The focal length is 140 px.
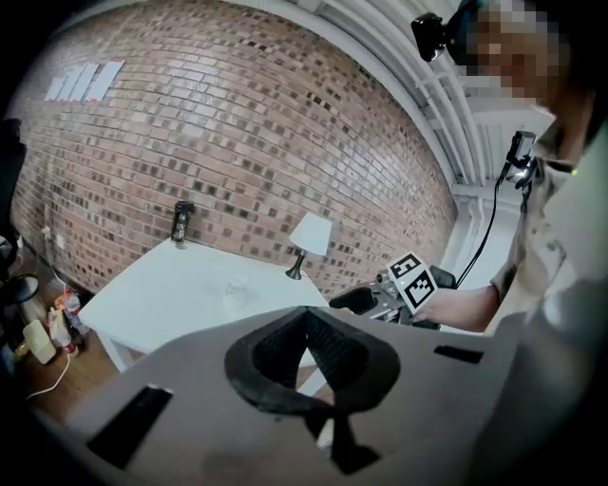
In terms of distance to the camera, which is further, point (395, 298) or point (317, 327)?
point (395, 298)

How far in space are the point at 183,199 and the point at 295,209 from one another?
1.982ft

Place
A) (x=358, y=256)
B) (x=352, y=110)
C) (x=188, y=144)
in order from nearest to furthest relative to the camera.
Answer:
(x=188, y=144)
(x=352, y=110)
(x=358, y=256)

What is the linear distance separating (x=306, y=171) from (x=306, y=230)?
13.63 inches

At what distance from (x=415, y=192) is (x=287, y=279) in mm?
1455

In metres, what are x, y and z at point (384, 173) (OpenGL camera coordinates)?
(0.619, 0.528, -0.972)

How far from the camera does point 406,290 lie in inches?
7.54

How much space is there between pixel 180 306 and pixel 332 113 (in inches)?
45.49

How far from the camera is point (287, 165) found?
72.0 cm

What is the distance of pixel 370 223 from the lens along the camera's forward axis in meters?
1.06

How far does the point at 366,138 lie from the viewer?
0.83m

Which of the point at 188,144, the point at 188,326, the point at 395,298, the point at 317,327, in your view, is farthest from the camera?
the point at 188,144

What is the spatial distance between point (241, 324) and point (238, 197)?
730 mm

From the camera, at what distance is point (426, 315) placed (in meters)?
0.21

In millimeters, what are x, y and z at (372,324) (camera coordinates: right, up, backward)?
(43, -53, -78)

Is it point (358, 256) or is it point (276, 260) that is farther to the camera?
point (358, 256)

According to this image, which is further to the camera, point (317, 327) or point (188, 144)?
point (188, 144)

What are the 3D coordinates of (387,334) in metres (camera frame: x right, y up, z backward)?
(0.045, -0.052, -0.064)

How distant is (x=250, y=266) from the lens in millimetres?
715

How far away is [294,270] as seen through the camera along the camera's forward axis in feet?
2.63

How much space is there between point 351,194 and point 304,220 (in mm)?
417

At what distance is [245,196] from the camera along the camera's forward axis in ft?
2.28

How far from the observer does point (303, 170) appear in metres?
0.76
